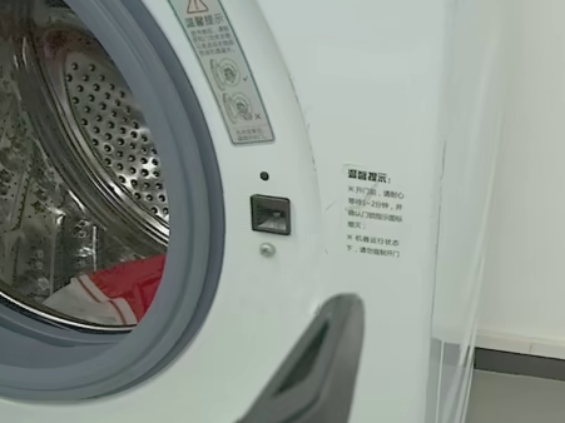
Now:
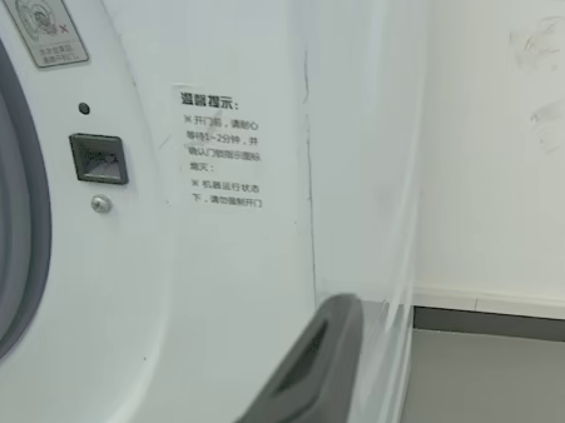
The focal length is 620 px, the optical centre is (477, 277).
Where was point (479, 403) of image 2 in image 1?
out of view
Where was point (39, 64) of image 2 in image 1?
[234, 141]
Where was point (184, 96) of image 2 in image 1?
[350, 172]
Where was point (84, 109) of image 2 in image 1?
[264, 176]
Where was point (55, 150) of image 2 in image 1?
[236, 206]
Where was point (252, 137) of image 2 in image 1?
[398, 203]
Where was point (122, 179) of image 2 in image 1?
[286, 231]
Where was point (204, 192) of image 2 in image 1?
[356, 244]
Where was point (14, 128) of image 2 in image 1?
[207, 188]
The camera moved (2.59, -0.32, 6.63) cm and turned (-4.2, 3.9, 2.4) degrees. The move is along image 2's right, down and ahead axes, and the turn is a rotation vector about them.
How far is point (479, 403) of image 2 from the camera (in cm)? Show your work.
In image 1: out of view, so can't triangulate
Depth ≈ 87.7 cm
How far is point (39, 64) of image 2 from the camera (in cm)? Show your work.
In image 1: (234, 141)
Lens distortion: too large to triangulate
Depth ≈ 25.9 cm
